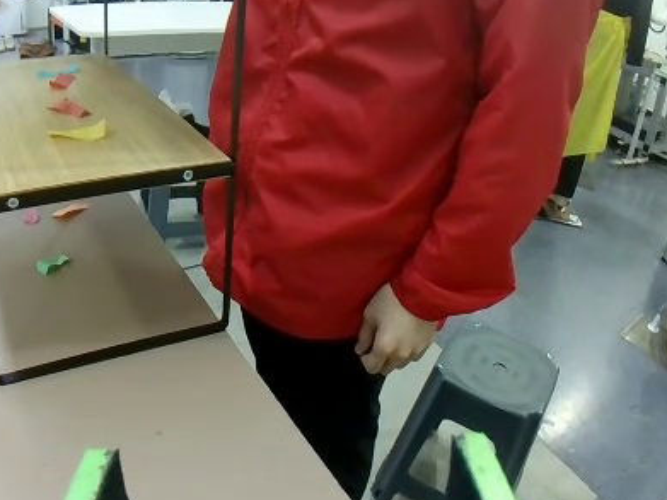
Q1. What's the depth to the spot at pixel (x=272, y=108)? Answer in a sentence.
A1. I'd estimate 620 millimetres.

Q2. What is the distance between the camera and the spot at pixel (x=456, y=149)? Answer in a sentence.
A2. The camera is 597 millimetres from the spot at pixel (x=456, y=149).

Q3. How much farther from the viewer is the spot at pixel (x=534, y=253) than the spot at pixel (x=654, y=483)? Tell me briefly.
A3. Around 1078 millimetres, I think.

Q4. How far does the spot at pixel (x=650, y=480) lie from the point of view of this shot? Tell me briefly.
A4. Maybe 1463 millimetres.

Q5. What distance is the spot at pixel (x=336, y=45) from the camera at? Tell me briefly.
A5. Looks like 550 millimetres.

